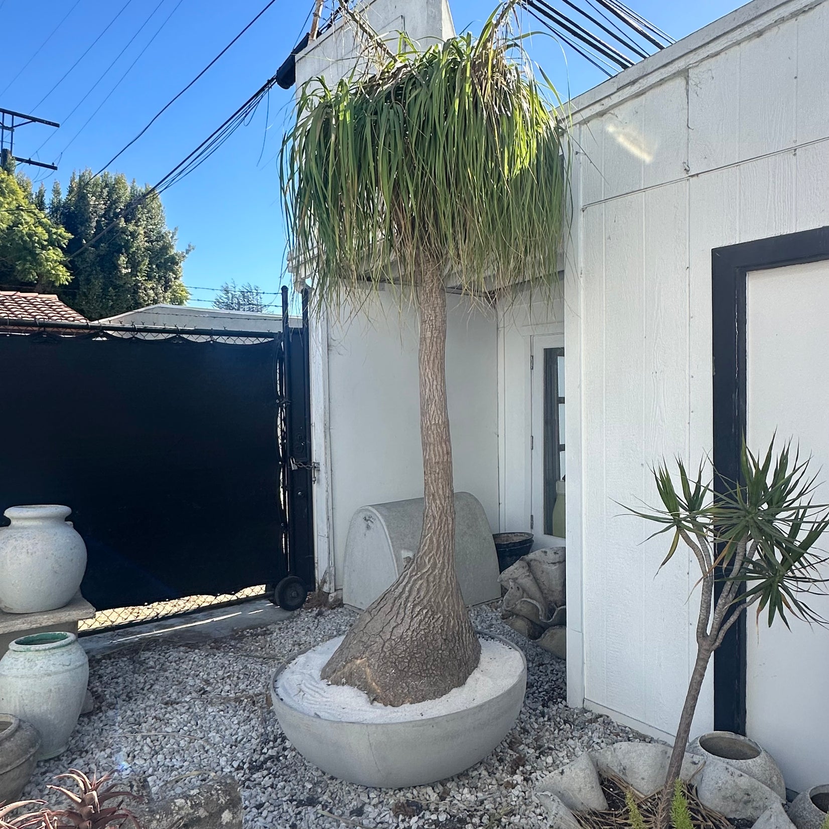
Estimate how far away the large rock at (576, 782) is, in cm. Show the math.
Opposite edges: (536, 787), (601, 787)
Physical size ≈ 18.1 cm
Apparent size = 601 - 536 = 65 px
Focal length ≈ 630 px
Distance = focal length × physical size / apparent size = 630 × 18.1 / 65 = 175.4 cm
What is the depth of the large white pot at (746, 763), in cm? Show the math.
Opposite edges: (687, 745), (786, 794)
Physical size ≈ 35.1 cm
Apparent size = √((786 - 687)² + (794 - 745)²) = 110 px
Distance = focal length × physical size / apparent size = 630 × 35.1 / 110 = 201.0 cm
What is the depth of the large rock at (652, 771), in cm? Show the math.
Opposite edges: (590, 755), (704, 763)
Physical size ≈ 33.9 cm
Apparent size = √((704 - 590)² + (763 - 755)²) = 114 px
Distance = focal length × physical size / apparent size = 630 × 33.9 / 114 = 187.3 cm
